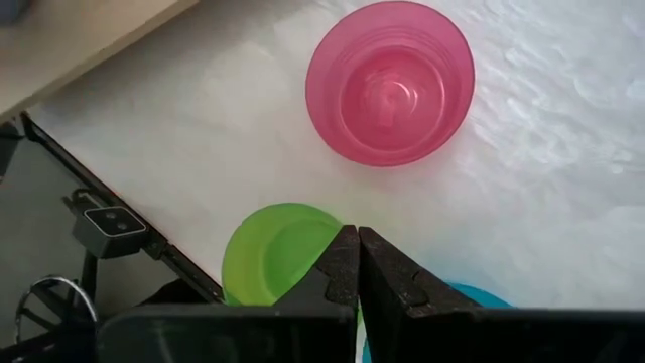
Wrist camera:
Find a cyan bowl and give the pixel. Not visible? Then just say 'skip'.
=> [487, 296]
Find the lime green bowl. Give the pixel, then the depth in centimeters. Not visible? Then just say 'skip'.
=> [269, 250], 30.4 cm
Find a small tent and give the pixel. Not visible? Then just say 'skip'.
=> skip
